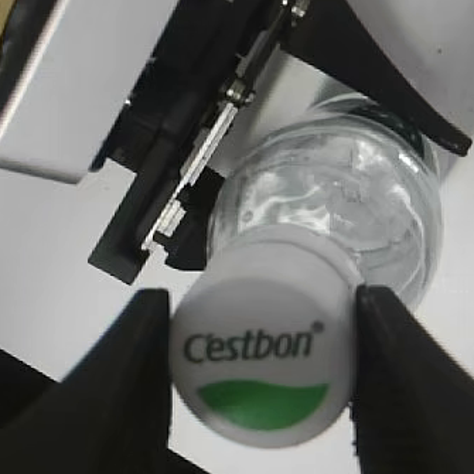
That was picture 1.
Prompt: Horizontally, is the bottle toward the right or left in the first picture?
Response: Right

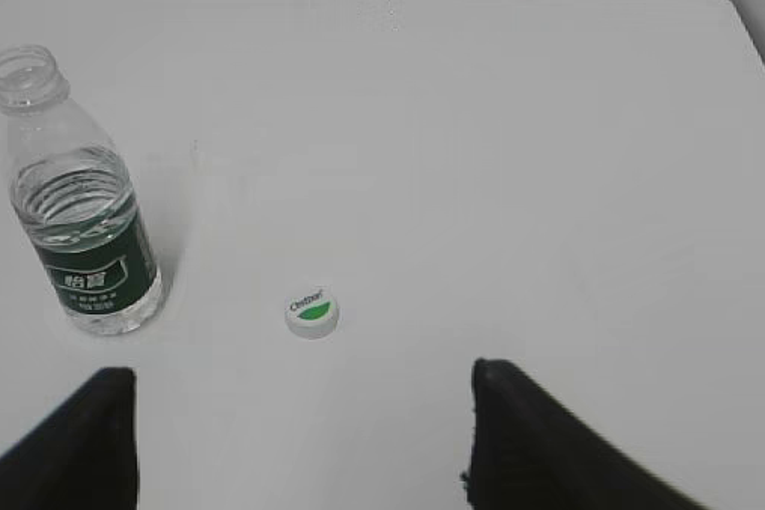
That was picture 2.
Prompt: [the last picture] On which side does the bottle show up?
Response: Left

